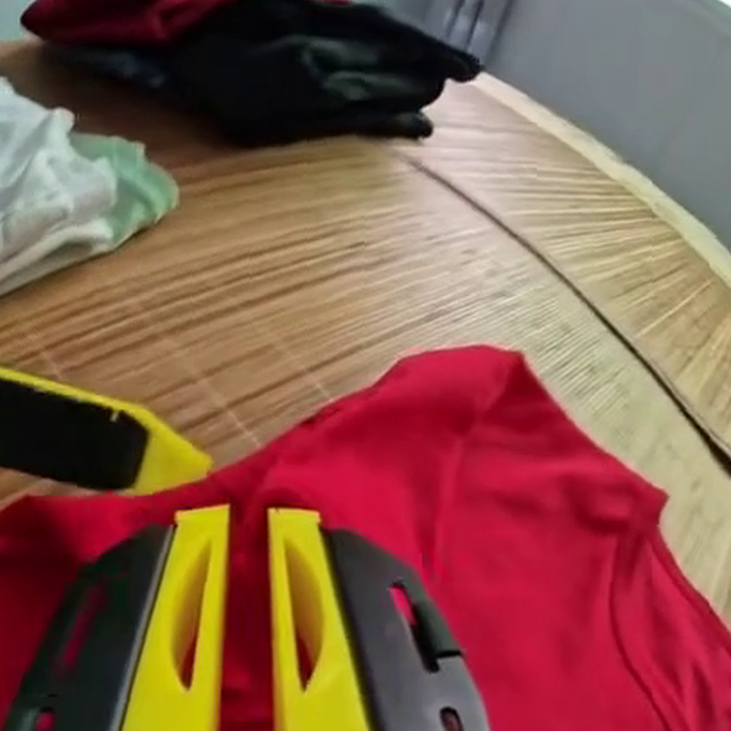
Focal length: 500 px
Question: Between the point at (239, 175) and the point at (58, 701), how far is it in cm? No need to be exact.
Answer: 44

Question: In this picture, how far from the camera is the point at (421, 325) in cm? No need to be exact.
Answer: 35

Question: Which lies at a shorter distance from the camera: the point at (239, 175) or the point at (417, 455)?
Answer: point at (417, 455)

Question: Okay, the point at (148, 200) versus the point at (58, 701): which one's closer to the camera?
Answer: point at (58, 701)

Question: From where the camera is, is the point at (311, 446) the more distant one compared to the point at (446, 379)? Answer yes or no.
Answer: no

Question: Say how far the point at (417, 455) is from the point at (446, 379). In cm, please. No need to be exact.
Answer: 5

Question: For the log: distance between the point at (421, 325) and the point at (311, 446) in cm? No need to be exact.
Answer: 15

